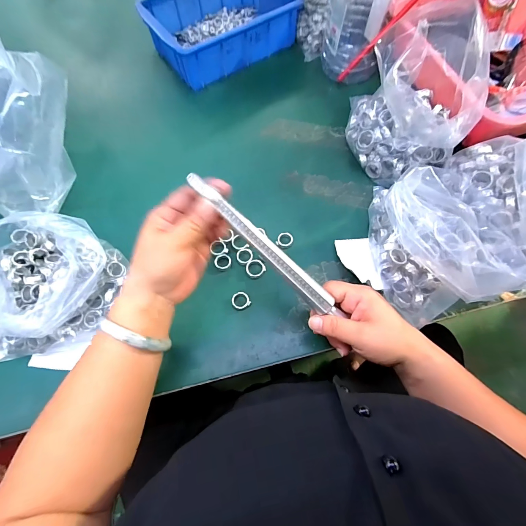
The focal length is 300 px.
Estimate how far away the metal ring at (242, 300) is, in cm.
36.3
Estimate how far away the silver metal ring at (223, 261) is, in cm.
38.3
